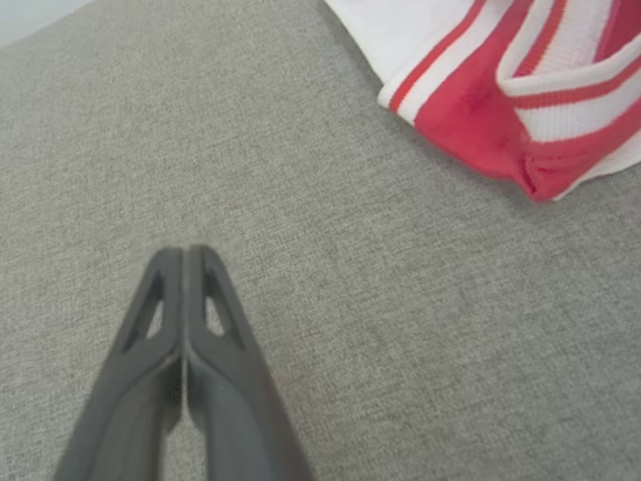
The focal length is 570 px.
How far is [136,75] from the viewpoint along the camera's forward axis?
25.5 cm

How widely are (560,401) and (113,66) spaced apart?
0.780 ft

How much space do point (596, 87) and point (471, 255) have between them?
4.6 centimetres

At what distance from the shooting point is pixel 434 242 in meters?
0.160

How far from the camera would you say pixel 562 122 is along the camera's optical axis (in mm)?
140

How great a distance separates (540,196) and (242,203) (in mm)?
83

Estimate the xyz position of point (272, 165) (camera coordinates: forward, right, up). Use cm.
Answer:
(19.0, -1.6, 2.5)

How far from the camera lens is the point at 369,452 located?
12.7 cm

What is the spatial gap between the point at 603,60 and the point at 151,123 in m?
0.154

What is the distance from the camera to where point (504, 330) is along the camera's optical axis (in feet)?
0.460

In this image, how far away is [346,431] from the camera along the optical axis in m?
0.131

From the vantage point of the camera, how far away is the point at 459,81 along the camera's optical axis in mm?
169

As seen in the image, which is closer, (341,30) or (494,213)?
(494,213)

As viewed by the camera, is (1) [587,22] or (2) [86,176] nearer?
(1) [587,22]

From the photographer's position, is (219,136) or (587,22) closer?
(587,22)

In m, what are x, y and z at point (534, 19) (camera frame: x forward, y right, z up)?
(0.136, 0.046, 0.048)

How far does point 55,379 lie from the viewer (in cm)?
14.9

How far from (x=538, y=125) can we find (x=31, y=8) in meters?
0.520

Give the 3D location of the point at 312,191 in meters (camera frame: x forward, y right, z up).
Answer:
(0.179, -0.003, 0.015)

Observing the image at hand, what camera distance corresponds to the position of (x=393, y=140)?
0.613 ft

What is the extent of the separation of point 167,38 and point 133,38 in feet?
0.083
